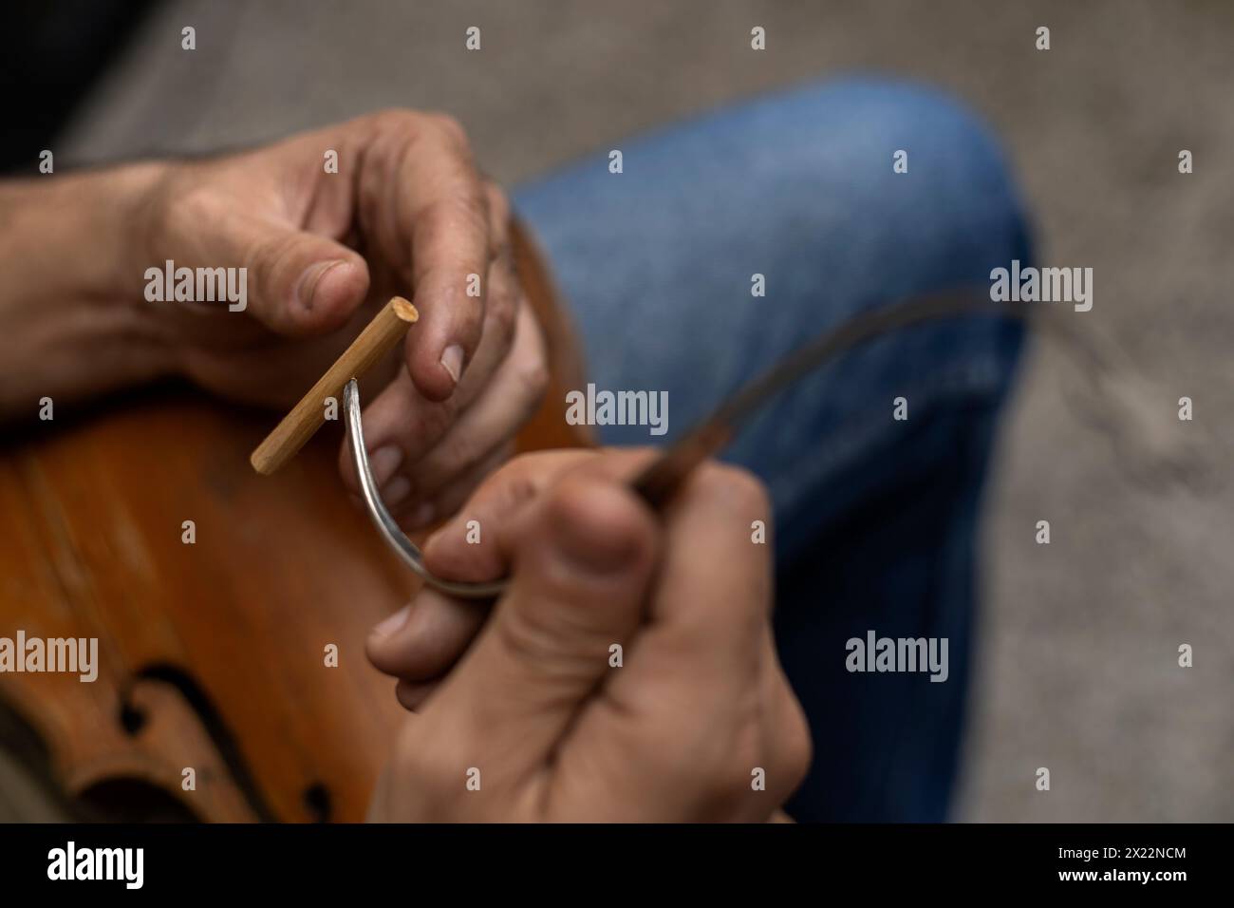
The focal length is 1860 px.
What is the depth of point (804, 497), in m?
0.726
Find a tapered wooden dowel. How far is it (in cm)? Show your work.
Pixel: (333, 386)
Endpoints: (255, 469), (410, 303)
Size in the image = √((410 - 255)² + (469 - 303)²) = 227 px
True size ≈ 5.6 cm
Distance = focal length × true size / size in the image = 1860 × 5.6 / 227 = 45.9 cm
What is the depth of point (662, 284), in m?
0.738
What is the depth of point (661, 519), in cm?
41.6
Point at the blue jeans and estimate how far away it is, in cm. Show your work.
Pixel: (835, 419)
Endpoints: (749, 104), (934, 814)
Size in the image = √((934 - 749)² + (814 - 104)²) = 734 px
True size ≈ 29.8 cm
Distance = focal length × true size / size in the image = 1860 × 29.8 / 734 = 75.5 cm
